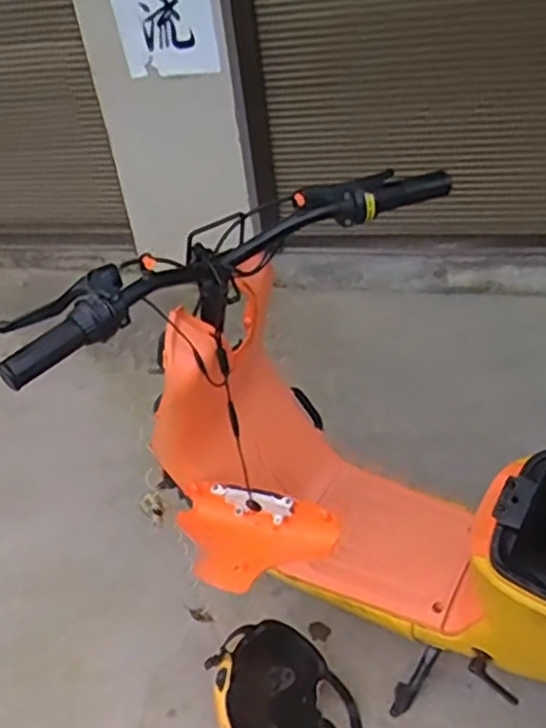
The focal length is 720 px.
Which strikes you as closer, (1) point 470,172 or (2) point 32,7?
(2) point 32,7

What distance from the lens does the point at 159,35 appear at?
2170 mm

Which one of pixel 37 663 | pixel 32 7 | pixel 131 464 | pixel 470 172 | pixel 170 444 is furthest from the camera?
pixel 470 172

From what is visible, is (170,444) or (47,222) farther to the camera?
(47,222)

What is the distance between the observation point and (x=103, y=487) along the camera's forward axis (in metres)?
1.955

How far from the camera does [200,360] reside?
1007mm

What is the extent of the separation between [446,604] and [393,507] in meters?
0.222

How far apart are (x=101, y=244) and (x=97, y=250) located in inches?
1.67

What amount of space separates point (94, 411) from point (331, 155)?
1.255 meters

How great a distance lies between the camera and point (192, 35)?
2147mm

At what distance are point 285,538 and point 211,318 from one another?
1.322 feet

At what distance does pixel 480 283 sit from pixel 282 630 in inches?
62.88

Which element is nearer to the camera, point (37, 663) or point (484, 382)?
point (37, 663)

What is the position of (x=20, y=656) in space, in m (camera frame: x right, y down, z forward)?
(-0.574, 0.666, 1.606)

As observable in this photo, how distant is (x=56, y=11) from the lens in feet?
7.210

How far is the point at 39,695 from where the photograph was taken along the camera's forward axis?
151.7cm

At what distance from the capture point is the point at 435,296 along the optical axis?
258.9cm

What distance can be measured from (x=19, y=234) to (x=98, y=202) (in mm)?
416

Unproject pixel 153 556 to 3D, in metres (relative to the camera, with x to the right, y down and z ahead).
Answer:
(-0.294, 0.475, 1.750)

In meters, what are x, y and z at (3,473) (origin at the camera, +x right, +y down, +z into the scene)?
(-0.791, 0.321, 2.106)

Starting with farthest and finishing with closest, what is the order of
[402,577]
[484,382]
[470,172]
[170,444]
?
[470,172], [484,382], [402,577], [170,444]

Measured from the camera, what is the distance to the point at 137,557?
1.762 m

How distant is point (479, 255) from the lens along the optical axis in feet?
8.467
